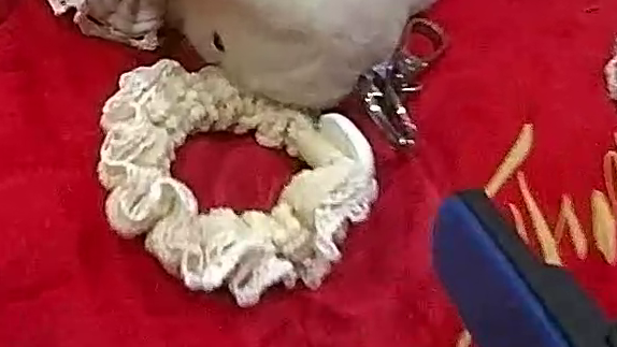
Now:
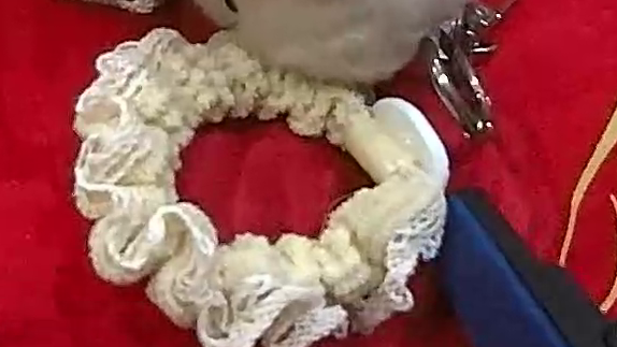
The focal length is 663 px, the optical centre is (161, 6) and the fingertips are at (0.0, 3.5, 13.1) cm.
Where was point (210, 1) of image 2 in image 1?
[202, 42]
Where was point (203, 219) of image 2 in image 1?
[188, 191]
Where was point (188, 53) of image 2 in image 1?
[186, 78]
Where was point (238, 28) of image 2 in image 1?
[222, 63]
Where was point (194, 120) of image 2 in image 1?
[187, 127]
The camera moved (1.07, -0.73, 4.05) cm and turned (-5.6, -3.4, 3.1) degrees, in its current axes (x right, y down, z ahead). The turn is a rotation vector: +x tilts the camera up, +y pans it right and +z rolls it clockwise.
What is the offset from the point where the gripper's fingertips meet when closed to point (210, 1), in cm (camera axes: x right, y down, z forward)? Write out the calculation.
Same point in image 1: (202, 42)
Lens distortion: small
With the camera's turn undone = (202, 42) rotated by (5.6, 3.4, -3.1) degrees = (242, -26)
Parallax in x = 242 - 210 = 32 px
Pixels from centre = 242 - 161 = 81 px
Depth = (focal length × move right - pixels from centre × move ahead) / parallax = (663 × 1.07 - 81 × 4.05) / 32 = (709.41 - 328.05) / 32 = 381.36 / 32 = 11.9 cm
Right of the camera = (x - centre x) × depth / focal length = (210 - 161) × 11.9 / 663 = 0.9 cm
Down from the camera = (y - centre y) × depth / focal length = (1 - 6) × 11.9 / 663 = -0.1 cm
From the fingertips = (right, down, depth) - fingertips = (0.9, -0.1, 11.9) - (0.0, 3.5, 13.1) = (0.9, -3.6, -1.2) cm
Would closing now pinch that exact spot? no
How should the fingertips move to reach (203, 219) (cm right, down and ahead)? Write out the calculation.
Same point in image 1: (188, 191)
Lens distortion: small
With the camera's turn undone = (188, 191) rotated by (5.6, 3.4, -3.1) degrees = (235, 121)
Parallax in y = 121 - 219 = -98 px
Pixels from centre = 121 - 6 = 115 px
Depth = (focal length × move down - pixels from centre × move ahead) / parallax = (663 × (-0.73) - 115 × 4.05) / (-98) = (-483.99 - 465.75) / (-98) = -949.74 / (-98) = 9.7 cm
Right of the camera = (x - centre x) × depth / focal length = (203 - 161) × 9.7 / 663 = 0.6 cm
Down from the camera = (y - centre y) × depth / focal length = (219 - 6) × 9.7 / 663 = 3.1 cm
From the fingertips = (right, down, depth) - fingertips = (0.6, 3.1, 9.7) - (0.0, 3.5, 13.1) = (0.6, -0.4, -3.4) cm
Would closing now pinch that exact spot? maybe
